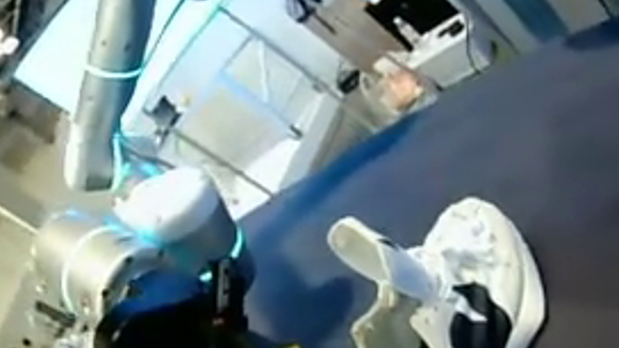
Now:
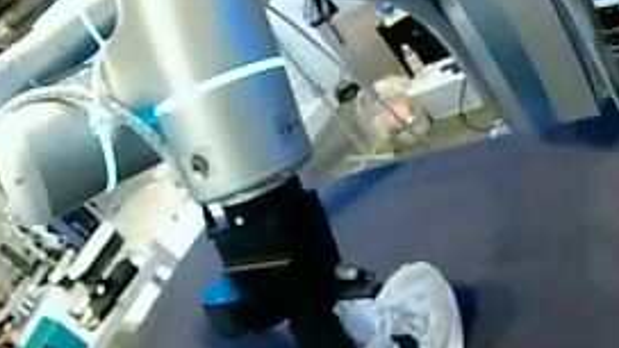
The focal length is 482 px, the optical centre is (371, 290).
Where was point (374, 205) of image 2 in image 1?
[402, 156]
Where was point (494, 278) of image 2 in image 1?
[559, 201]
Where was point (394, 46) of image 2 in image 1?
[386, 22]
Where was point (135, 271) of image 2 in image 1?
hidden
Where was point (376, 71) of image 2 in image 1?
[374, 52]
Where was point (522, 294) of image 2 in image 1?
[596, 211]
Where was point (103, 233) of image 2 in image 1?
hidden
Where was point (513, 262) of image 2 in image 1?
[575, 179]
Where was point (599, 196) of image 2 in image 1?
out of view
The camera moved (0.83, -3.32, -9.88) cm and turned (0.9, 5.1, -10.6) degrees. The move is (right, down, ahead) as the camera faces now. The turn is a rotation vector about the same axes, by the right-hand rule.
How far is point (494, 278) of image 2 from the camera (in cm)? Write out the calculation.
Same point in image 1: (559, 201)
Lens distortion: too large to triangulate
Estimated depth: about 54.3 cm
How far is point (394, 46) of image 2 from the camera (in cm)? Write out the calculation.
Same point in image 1: (386, 22)
Lens distortion: too large to triangulate
Estimated depth: about 259.3 cm
